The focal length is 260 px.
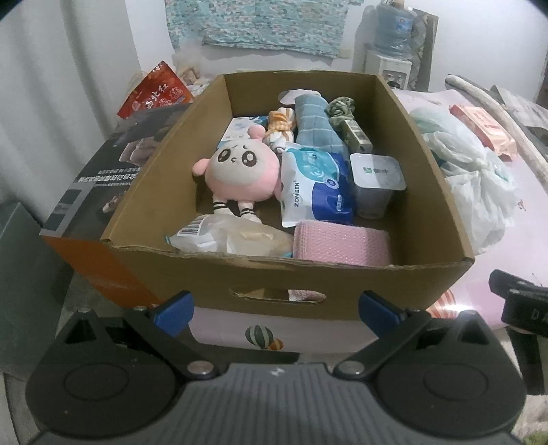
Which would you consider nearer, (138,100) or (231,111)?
(231,111)

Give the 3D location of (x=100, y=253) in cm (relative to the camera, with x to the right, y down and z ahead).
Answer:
(-34.3, 3.7, 41.3)

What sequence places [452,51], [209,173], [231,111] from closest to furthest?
[209,173] → [231,111] → [452,51]

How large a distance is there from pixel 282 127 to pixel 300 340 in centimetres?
32.1

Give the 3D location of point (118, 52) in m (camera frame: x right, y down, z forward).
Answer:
(-0.851, -0.977, 0.918)

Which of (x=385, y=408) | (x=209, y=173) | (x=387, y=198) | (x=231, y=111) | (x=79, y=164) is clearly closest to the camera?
(x=385, y=408)

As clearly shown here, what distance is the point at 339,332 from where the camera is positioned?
24.8 centimetres

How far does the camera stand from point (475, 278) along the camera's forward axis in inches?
10.05

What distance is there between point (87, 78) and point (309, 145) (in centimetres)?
143.2

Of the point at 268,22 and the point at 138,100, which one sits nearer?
the point at 138,100

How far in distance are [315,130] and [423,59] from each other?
73.09 inches

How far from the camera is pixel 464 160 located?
0.835ft

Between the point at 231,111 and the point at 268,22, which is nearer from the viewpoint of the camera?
the point at 231,111

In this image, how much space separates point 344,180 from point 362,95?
0.712 feet

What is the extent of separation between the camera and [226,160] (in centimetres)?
29.8

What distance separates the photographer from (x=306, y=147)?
1.232ft

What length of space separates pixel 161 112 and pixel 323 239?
2.311 ft

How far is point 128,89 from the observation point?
109.6 cm

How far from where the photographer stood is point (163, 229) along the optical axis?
0.861 ft

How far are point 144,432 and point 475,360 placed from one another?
3.36 inches

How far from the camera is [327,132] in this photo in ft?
1.210

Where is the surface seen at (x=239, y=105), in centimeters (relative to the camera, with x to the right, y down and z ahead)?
(-7.1, -24.9, 45.0)

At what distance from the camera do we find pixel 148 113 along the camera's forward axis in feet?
2.263
